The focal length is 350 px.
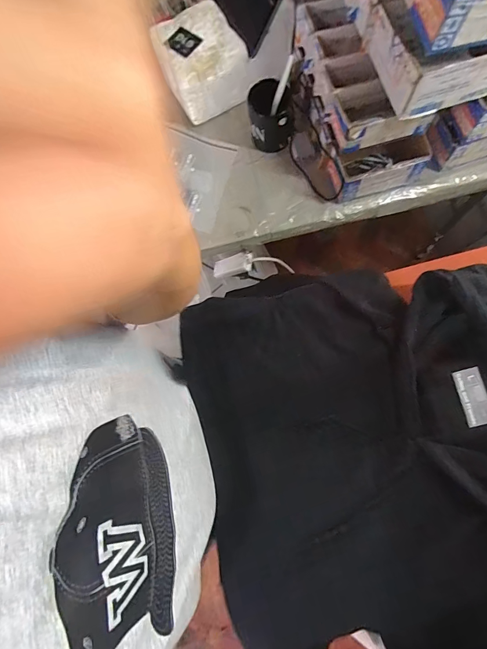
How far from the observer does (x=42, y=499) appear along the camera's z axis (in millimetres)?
191

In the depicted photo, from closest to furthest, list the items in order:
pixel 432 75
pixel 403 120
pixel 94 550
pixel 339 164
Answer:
pixel 94 550, pixel 432 75, pixel 403 120, pixel 339 164

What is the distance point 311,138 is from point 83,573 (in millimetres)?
725

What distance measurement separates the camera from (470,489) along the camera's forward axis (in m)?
0.399

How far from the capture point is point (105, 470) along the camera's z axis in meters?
0.242

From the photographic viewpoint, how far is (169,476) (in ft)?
1.074

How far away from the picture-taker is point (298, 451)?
462mm

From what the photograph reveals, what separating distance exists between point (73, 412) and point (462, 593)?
465mm

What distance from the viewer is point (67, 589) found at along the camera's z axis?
201 millimetres

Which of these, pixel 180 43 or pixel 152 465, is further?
pixel 180 43

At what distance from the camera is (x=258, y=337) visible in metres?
0.480

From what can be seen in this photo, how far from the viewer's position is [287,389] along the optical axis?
1.574 ft

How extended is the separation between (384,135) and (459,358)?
0.376 meters

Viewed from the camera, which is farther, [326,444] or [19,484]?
[326,444]

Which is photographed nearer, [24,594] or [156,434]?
[24,594]

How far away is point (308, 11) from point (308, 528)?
0.802 meters

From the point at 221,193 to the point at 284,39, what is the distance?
11.71 inches

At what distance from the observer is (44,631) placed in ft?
0.599

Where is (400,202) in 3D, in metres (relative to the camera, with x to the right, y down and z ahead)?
(0.311, -0.241, 0.662)

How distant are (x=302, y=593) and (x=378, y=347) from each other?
0.317m

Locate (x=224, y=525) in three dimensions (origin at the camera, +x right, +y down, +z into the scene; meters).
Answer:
(-0.021, 0.245, 0.439)

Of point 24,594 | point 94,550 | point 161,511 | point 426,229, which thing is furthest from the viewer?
point 426,229

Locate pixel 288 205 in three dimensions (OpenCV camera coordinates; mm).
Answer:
(91, -232, 666)
